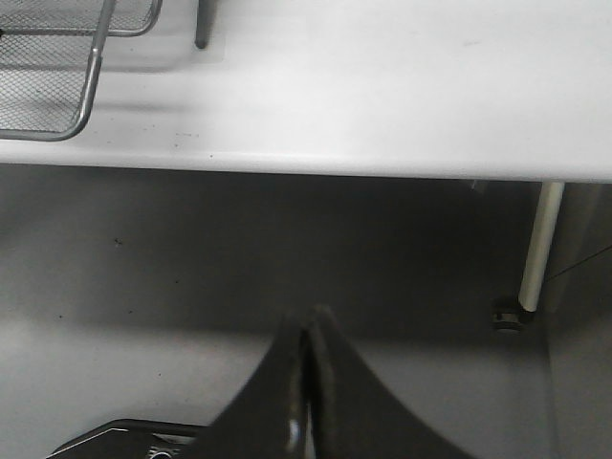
Q1. Any idea how far pixel (168, 84) is from pixel (379, 346)?
[A] 354.7 centimetres
[B] 742.7 centimetres
[C] 169.4 centimetres
[D] 80.9 centimetres
A1. [D]

Q2. Any idea how far pixel (516, 341) is from pixel (31, 189)?
[A] 124.9 centimetres
[B] 178.8 centimetres
A2. [A]

Q3. Any idea how far pixel (46, 48) is from pixel (133, 164)?
[A] 15.1 centimetres
[B] 9.4 centimetres
[C] 3.6 centimetres
[D] 5.8 centimetres
A3. [A]

Q4. I need to know if pixel (31, 189) is closer than 90 centimetres to the camera.
[A] Yes
[B] No
A4. [B]

